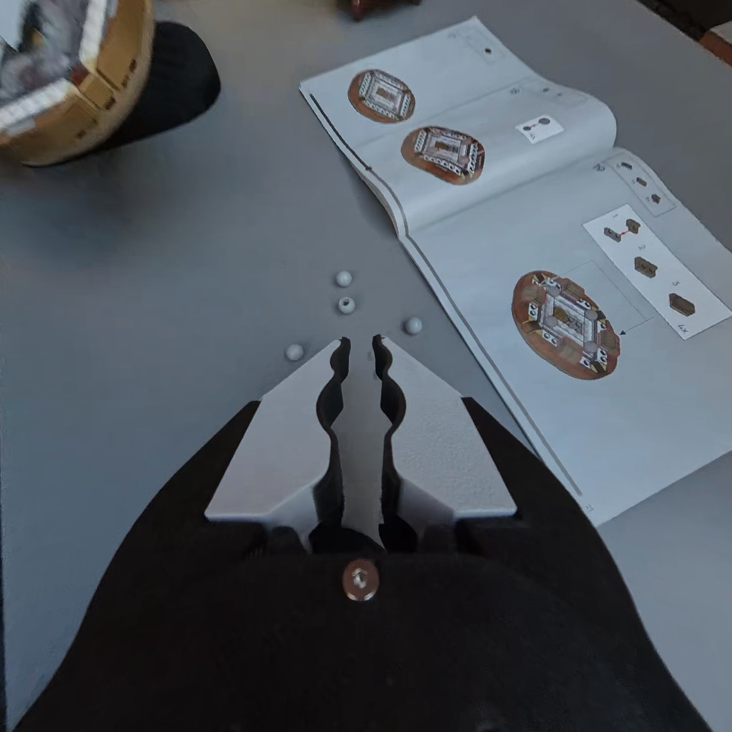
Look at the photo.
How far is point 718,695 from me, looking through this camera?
It's 5.0 inches away.
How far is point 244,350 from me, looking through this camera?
It's 7.5 inches away.
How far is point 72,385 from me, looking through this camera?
It's 7.4 inches away.
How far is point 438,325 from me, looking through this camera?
It's 7.4 inches away.
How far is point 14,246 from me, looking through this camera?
It's 8.9 inches away.
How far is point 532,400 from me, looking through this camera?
It's 6.7 inches away.
